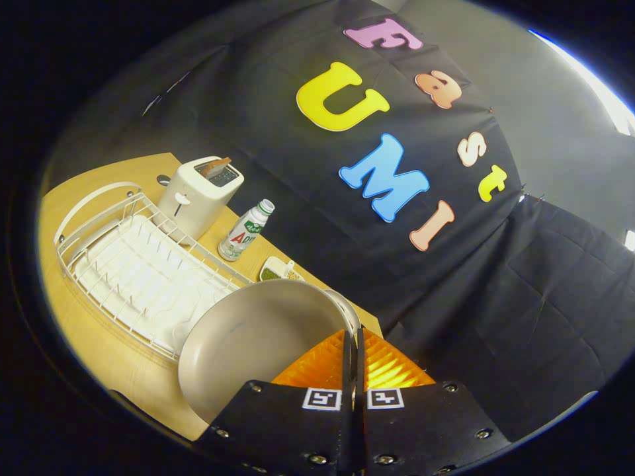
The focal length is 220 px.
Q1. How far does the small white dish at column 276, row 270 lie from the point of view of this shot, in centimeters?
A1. 64.2 cm

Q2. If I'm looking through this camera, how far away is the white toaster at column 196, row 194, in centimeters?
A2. 36.3 cm

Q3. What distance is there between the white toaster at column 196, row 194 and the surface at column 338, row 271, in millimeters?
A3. 791 mm

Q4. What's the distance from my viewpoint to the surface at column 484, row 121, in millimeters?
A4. 712 mm

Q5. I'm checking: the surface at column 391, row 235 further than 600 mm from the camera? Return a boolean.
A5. true

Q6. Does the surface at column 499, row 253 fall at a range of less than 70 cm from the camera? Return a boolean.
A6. false

